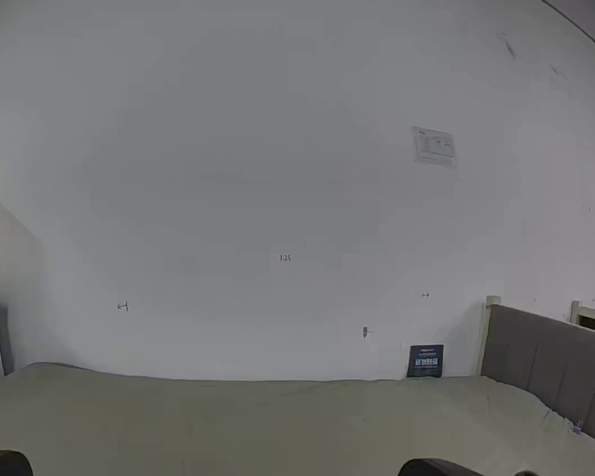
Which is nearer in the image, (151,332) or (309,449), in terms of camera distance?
(309,449)

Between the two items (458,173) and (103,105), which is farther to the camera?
(458,173)

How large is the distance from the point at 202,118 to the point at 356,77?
0.68 meters

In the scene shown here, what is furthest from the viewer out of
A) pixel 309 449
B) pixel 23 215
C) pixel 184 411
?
pixel 23 215

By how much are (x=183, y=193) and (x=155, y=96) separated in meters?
0.45

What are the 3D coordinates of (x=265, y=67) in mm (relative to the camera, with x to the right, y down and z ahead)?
(-94, -728, 1255)

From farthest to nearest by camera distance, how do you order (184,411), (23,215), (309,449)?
(23,215)
(184,411)
(309,449)

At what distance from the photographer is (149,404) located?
2.535 ft

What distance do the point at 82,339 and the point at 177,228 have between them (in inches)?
24.59

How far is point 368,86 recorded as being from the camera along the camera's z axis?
131.9 cm

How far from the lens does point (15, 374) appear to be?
774mm

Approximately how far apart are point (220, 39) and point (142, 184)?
2.431 ft

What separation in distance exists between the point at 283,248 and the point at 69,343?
38.73 inches

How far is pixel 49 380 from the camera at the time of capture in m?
0.80

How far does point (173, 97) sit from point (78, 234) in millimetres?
688

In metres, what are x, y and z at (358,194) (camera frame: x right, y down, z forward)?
(0.243, -0.176, 1.270)

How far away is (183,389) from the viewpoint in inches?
36.36

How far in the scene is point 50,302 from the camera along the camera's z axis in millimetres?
1038

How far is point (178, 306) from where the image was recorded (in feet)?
3.69

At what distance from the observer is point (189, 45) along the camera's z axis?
121.6 centimetres

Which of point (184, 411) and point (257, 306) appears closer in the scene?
point (184, 411)

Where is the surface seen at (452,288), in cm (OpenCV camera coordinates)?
(68.6, 18.4, 131.2)

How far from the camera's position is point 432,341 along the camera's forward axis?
128.4cm
